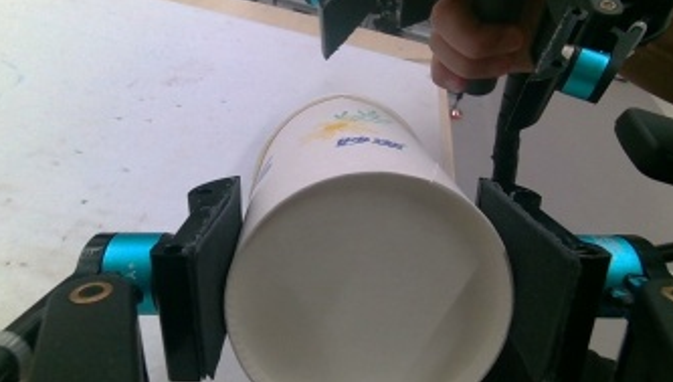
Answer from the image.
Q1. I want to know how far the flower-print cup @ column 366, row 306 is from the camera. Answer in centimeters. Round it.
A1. 8 centimeters.

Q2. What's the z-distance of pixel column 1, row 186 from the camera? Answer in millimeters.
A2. 223 millimeters.

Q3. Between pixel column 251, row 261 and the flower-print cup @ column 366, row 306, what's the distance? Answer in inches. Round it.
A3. 1 inch.

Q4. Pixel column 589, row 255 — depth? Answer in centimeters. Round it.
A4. 7 centimeters.

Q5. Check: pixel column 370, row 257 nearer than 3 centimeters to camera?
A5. No.

